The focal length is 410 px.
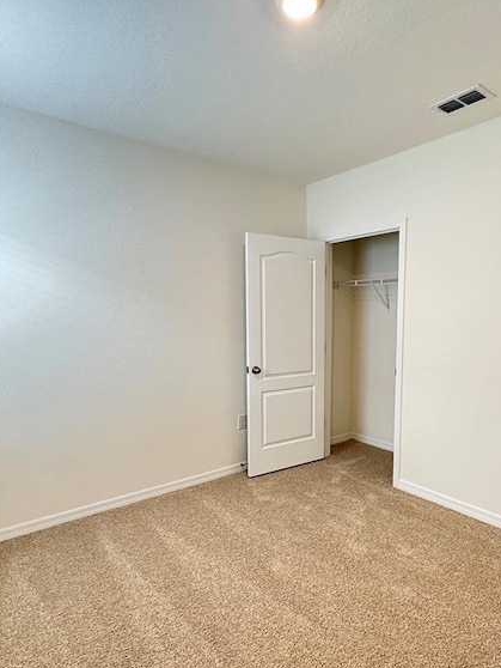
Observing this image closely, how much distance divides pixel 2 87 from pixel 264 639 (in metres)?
3.08

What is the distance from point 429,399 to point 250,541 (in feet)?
5.28

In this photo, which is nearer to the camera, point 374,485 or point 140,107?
point 140,107

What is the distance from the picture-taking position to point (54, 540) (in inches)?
103

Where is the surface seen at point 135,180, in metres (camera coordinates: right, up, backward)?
(-0.80, 1.09, -3.06)

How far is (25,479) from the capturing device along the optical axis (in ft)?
8.91

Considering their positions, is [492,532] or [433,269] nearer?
[492,532]

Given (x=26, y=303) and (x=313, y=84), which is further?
(x=26, y=303)

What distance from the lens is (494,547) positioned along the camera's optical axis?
230 centimetres

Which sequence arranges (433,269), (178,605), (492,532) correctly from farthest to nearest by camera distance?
1. (433,269)
2. (492,532)
3. (178,605)

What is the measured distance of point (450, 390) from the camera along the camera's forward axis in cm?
282

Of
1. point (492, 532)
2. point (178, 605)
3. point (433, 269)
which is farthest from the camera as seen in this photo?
point (433, 269)

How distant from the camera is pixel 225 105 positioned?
8.22 ft

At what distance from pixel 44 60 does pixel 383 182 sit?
2324 mm

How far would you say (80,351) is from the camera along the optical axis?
2887 mm

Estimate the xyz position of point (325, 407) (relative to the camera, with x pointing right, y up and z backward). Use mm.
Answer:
(733, -714, -3888)

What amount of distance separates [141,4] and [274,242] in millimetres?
1972

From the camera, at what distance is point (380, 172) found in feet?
10.7

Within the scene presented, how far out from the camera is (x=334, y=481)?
3.33 metres

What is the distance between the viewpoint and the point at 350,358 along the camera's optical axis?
449cm

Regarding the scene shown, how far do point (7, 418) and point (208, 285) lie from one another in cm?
166

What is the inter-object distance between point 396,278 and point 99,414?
9.55 feet

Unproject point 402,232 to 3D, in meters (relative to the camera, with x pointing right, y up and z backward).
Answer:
(1.16, 0.76, -3.09)
